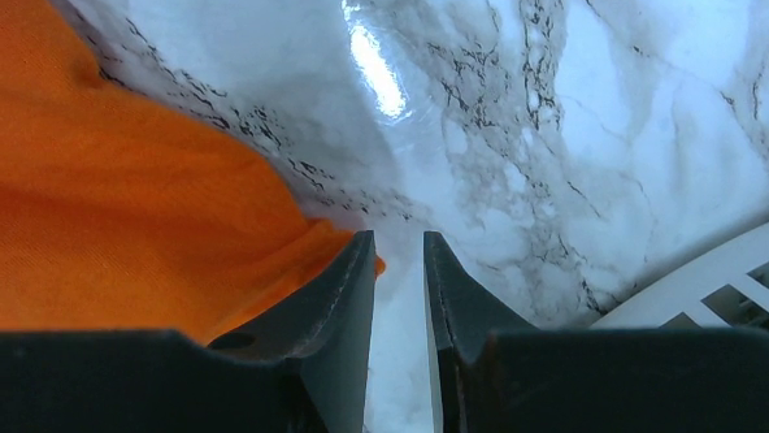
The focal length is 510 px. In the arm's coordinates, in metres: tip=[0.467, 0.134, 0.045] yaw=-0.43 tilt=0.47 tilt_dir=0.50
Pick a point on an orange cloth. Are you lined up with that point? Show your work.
Orange cloth: pixel (146, 219)
Going straight down, the gripper lands at: (378, 198)
Offset right in the image ~ -0.066 m
Offset up in the image ~ 0.014 m (as if seen from straight overhead; perspective puts the point's pixel below the landing spot)
Image right, in the arm's axes = (cos(yaw), sin(yaw)) = (cos(-0.43), sin(-0.43)) = (0.909, -0.417)
Image up, in the arm's axes = (-sin(yaw), cos(yaw)) = (0.417, 0.909)
Move = offset right * image right + offset up * image up = -0.066 * (0.909, -0.417) + 0.014 * (0.417, 0.909) = (-0.054, 0.040) m
Target = tip + move = (0.467, 0.134) + (-0.054, 0.040) = (0.413, 0.174) m
Length of the move = sqrt((-0.054)**2 + 0.040**2) = 0.067 m
Lined up (within 0.02 m)? 0.067 >= 0.02, so no
